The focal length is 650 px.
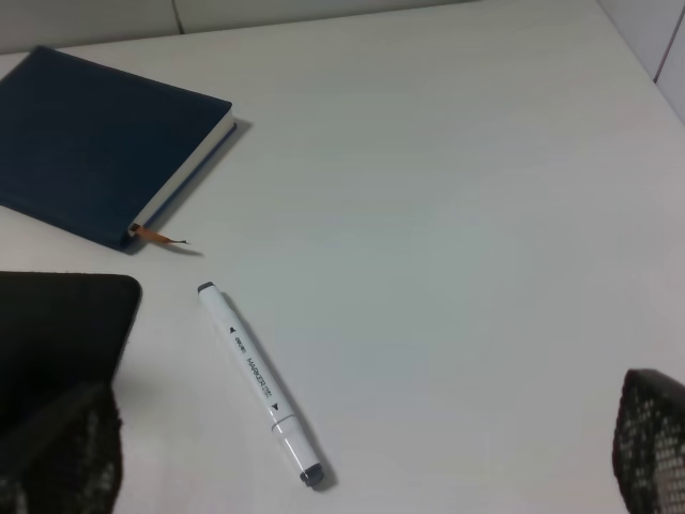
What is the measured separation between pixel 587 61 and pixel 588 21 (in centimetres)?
6.5

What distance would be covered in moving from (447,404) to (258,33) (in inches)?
16.71

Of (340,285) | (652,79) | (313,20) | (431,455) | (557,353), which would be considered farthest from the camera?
(313,20)

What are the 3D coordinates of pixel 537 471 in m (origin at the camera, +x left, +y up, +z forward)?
(-0.107, -0.119, 0.364)

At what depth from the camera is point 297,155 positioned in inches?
21.02

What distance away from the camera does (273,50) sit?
626 millimetres

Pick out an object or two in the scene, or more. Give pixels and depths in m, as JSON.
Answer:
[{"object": "notebook", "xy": [96, 139], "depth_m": 0.526}]

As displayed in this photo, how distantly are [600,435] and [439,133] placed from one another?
0.273 m

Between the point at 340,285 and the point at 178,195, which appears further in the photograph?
the point at 178,195

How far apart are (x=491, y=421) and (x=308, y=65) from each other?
375mm

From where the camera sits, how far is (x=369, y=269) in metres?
0.457

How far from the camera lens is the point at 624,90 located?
0.568m

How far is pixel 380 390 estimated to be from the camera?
39.8 centimetres

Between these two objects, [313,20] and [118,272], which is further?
[313,20]

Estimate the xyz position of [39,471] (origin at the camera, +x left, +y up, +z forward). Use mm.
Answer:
(40, -28, 85)

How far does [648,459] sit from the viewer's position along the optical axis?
0.102 meters

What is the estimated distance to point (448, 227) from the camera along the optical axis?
1.568 ft

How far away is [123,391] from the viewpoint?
0.405 metres
